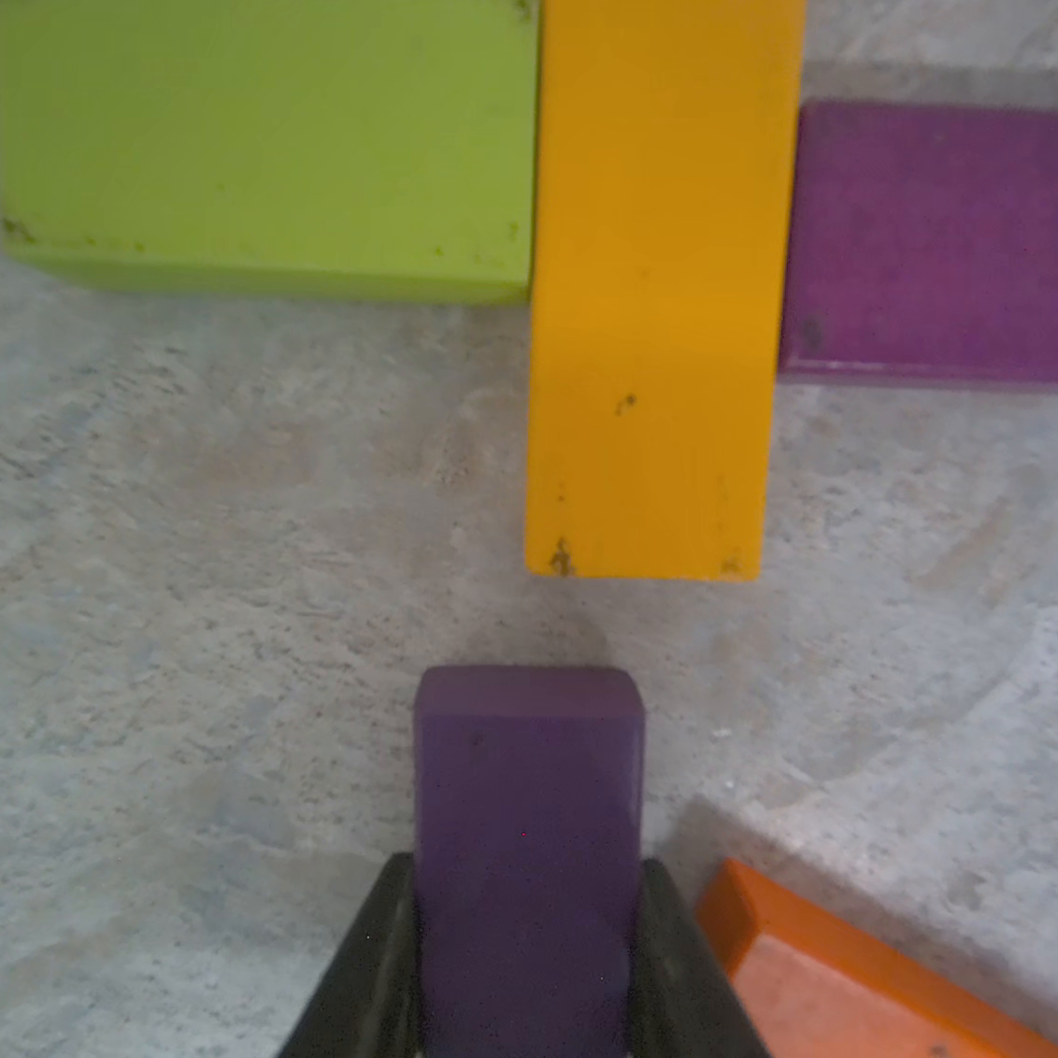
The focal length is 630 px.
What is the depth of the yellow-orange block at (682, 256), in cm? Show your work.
Real size ≈ 2.8 cm
Edge pixels: (536, 251), (785, 261)
Size in the image = sqrt((785 - 536)^2 + (261 - 251)^2) = 249 px
Distance = focal length * real size / size in the image = 630 * 2.8 / 249 = 7.1 cm
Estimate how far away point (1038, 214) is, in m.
0.072
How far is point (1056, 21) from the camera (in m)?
0.081
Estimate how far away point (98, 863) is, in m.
0.095
